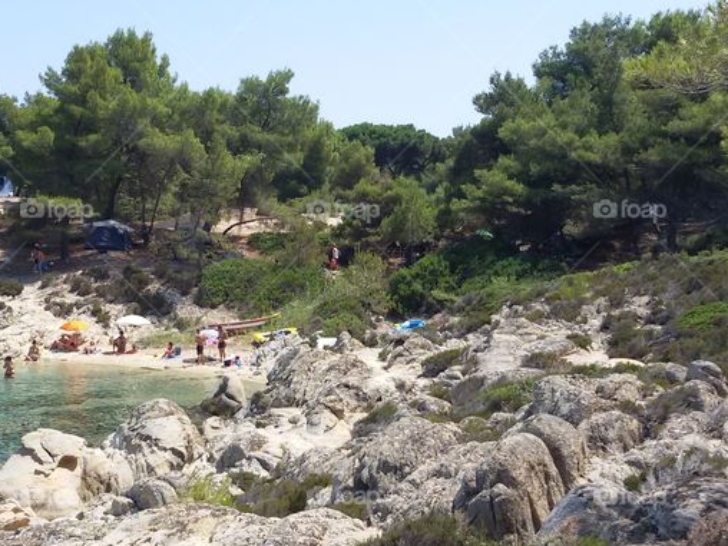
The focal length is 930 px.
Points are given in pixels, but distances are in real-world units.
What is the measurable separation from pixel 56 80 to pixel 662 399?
154 feet

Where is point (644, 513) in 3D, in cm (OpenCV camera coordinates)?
(294, 253, 989)

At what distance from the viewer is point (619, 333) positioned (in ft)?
93.7

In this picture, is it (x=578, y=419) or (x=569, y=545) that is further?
(x=578, y=419)

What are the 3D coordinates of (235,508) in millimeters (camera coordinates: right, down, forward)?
(-2274, 4157, 16248)

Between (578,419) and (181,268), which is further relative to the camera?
(181,268)

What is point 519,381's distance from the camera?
73.2 ft

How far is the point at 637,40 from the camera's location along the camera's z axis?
57.1 m

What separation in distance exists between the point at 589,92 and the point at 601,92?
1.70 meters

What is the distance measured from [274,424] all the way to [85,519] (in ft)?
30.5

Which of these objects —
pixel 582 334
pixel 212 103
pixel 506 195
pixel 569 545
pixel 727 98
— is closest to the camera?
pixel 569 545

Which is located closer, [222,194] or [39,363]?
[39,363]

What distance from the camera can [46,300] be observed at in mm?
47392

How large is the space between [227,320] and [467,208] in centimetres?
1384

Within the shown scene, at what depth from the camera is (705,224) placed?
155ft

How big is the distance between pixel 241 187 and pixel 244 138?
11.2 feet

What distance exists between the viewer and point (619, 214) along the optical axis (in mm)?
45143

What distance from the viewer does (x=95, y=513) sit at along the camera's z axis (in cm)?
1758

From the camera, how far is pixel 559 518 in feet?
34.8

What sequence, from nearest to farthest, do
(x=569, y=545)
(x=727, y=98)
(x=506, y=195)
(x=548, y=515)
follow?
(x=569, y=545) < (x=548, y=515) < (x=727, y=98) < (x=506, y=195)

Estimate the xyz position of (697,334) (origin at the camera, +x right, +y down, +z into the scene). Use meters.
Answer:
(8.97, 1.68, 25.62)

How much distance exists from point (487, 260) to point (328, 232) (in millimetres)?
10747

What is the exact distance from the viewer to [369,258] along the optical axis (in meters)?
48.7
